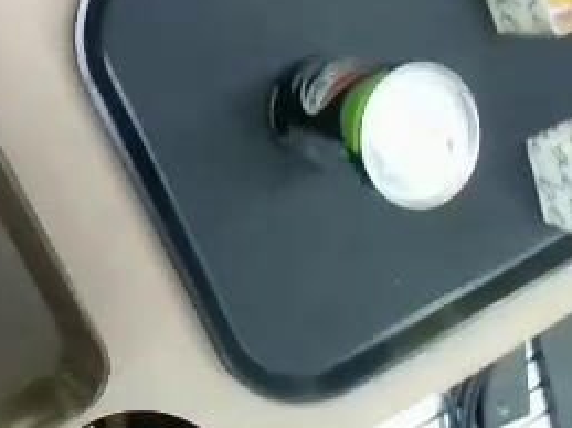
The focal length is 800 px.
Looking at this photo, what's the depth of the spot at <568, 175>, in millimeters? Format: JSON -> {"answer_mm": 433}
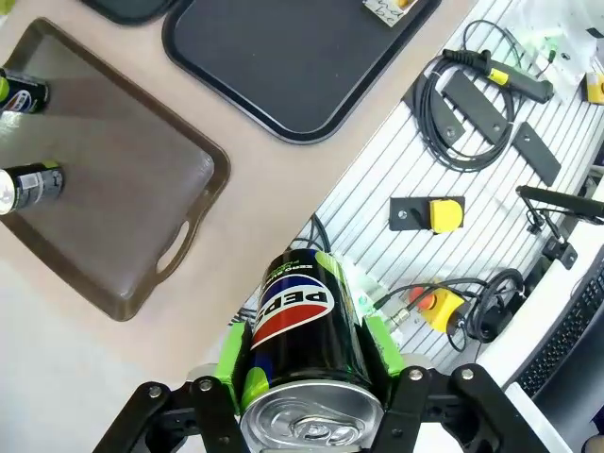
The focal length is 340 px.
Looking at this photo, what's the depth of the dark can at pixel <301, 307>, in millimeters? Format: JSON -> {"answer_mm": 133}
